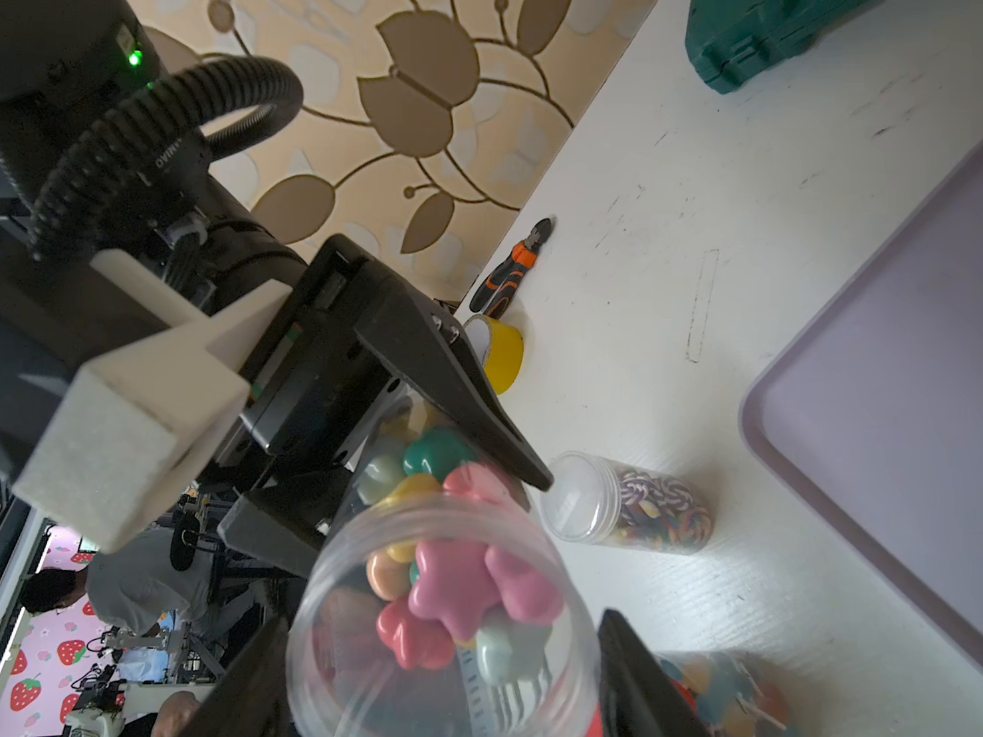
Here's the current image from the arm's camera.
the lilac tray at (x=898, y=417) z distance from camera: 0.25m
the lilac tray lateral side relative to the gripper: right
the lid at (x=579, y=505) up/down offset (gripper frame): down by 0.09m
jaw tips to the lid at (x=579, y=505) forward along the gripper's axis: 0.16m
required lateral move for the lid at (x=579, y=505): right
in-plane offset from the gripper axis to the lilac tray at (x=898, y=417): right by 0.26m and down by 0.03m
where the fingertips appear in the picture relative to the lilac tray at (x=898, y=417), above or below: below
